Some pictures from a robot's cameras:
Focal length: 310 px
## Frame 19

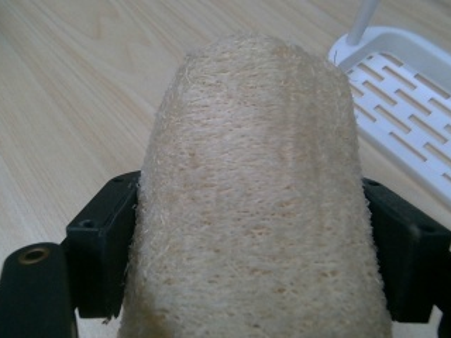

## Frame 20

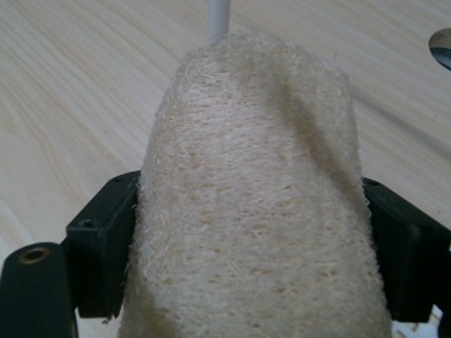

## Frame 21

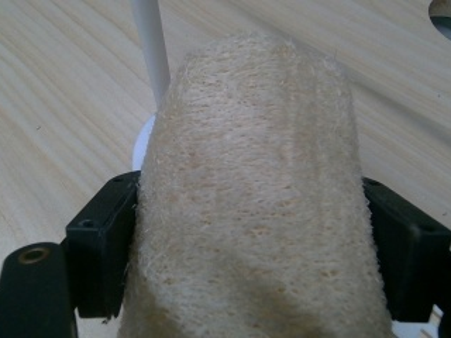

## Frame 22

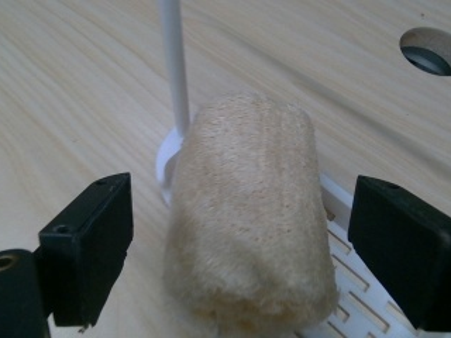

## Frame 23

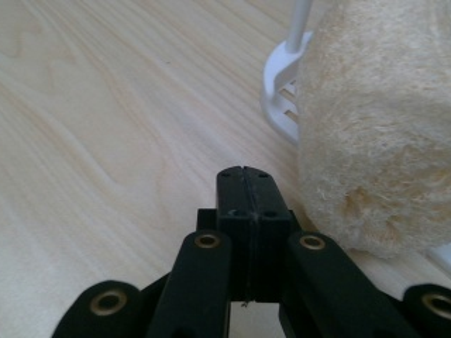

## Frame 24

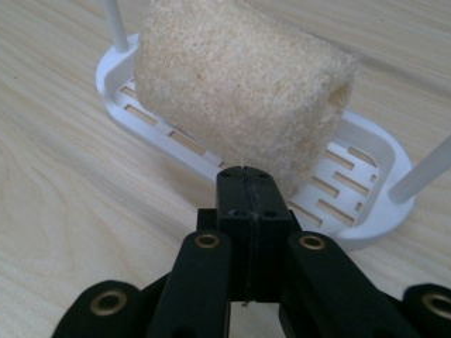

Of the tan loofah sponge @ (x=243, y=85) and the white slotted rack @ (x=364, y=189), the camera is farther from the white slotted rack.
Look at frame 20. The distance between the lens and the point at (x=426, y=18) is 9.6 in.
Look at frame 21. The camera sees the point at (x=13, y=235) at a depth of 5.0 in.
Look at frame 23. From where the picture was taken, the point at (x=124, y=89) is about 6.6 in away.
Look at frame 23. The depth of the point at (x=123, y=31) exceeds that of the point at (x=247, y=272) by 4.4 in.
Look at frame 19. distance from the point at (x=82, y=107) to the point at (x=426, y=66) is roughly 8.0 in
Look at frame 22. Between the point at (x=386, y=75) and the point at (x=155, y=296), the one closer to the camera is the point at (x=155, y=296).
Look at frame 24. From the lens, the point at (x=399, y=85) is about 7.3 in away.
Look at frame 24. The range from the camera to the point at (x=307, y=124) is 4.4 in.
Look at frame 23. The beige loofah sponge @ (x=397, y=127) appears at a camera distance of 3.3 in.
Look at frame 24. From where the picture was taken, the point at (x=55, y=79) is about 6.9 in away.
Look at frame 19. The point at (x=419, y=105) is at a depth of 6.9 in.
